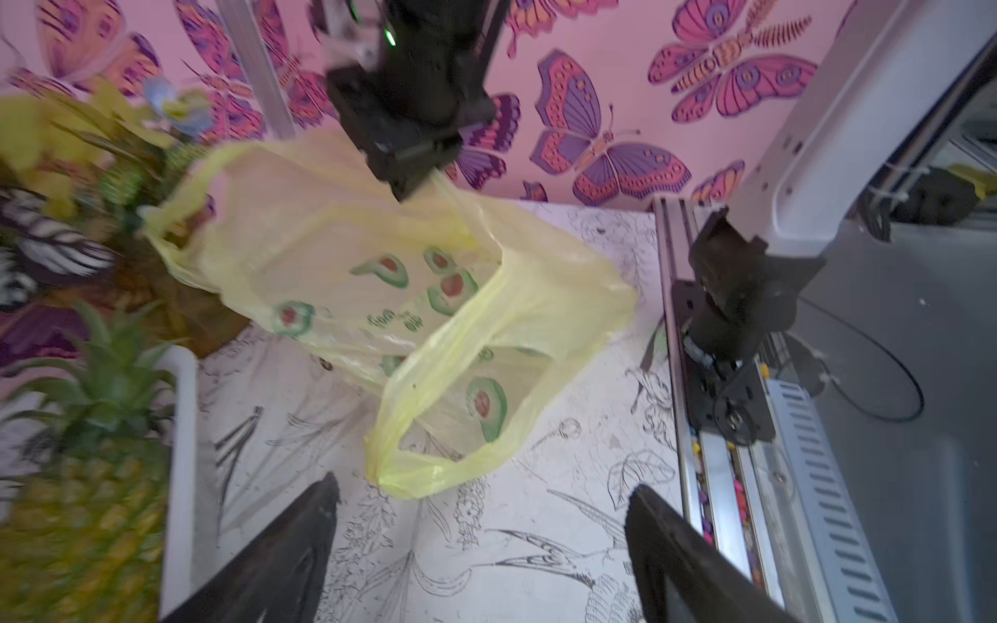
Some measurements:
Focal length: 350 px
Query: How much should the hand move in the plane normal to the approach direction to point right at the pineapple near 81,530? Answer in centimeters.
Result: left: 23.5 cm; down: 11.5 cm
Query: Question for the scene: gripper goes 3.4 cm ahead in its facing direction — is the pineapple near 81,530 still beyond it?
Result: yes
